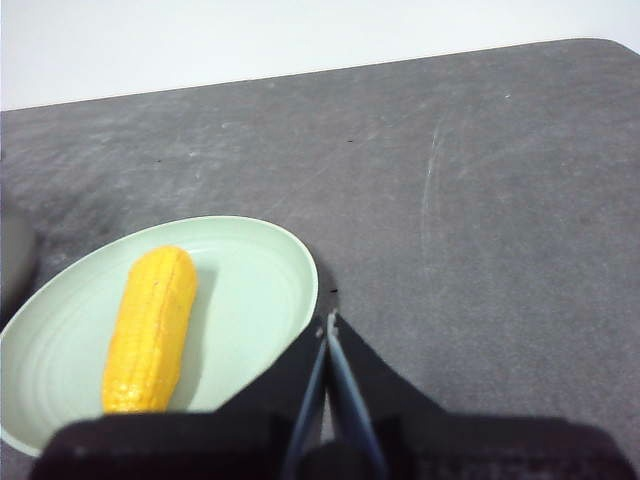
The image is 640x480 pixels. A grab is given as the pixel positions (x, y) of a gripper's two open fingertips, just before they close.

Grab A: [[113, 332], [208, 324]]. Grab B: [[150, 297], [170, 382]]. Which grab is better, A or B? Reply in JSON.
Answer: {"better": "A", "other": "too_narrow"}

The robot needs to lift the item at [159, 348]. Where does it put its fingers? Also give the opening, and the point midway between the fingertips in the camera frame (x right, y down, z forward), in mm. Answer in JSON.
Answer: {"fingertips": [[94, 346], [223, 323]], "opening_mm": 81, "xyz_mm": [-105, 60, 282]}

